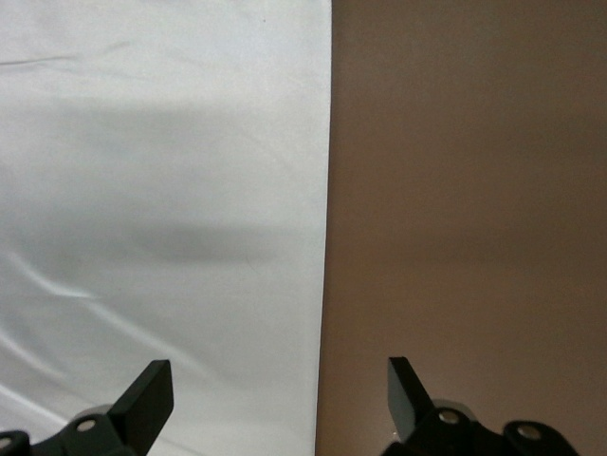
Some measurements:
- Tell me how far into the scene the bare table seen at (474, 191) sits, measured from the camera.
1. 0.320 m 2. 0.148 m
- 1. 0.320 m
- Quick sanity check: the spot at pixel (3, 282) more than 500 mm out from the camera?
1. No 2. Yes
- 1. No
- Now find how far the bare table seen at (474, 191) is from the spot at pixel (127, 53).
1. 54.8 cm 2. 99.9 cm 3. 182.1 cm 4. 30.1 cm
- 4. 30.1 cm
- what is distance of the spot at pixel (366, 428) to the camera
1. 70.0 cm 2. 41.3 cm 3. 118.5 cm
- 2. 41.3 cm
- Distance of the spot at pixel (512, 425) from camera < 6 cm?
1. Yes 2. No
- 2. No
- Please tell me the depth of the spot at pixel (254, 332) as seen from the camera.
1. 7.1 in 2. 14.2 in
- 2. 14.2 in
